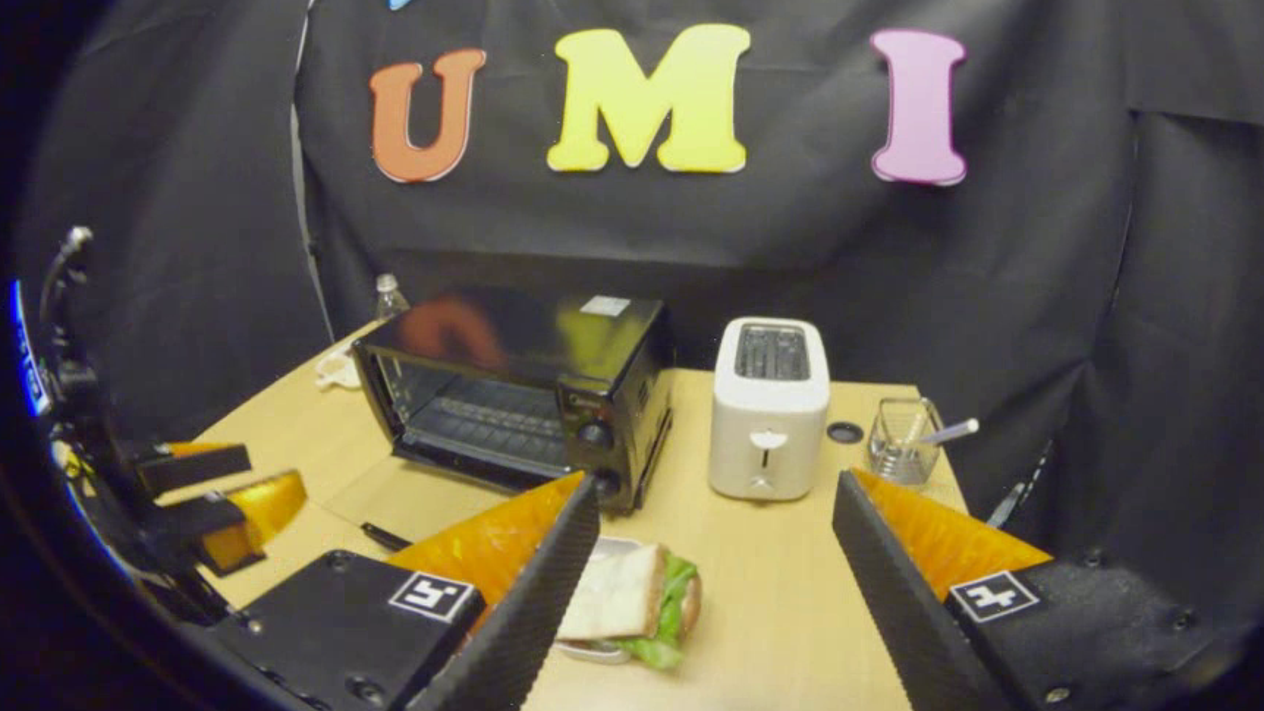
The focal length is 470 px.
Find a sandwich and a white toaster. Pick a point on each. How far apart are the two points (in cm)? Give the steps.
Sandwich: at (634, 607), depth ≈ 25.0 cm
White toaster: at (772, 358), depth ≈ 49.6 cm
Offset across the image ≈ 20.6 cm
Depth offset = 49.6 − 25.0 = 24.6 cm
Distance = √(offset across the image² + depth offset²) = √(20.6² + 24.6²) = 32.1 cm
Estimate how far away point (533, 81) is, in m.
0.715
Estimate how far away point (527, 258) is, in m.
0.808
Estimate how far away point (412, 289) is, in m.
0.870
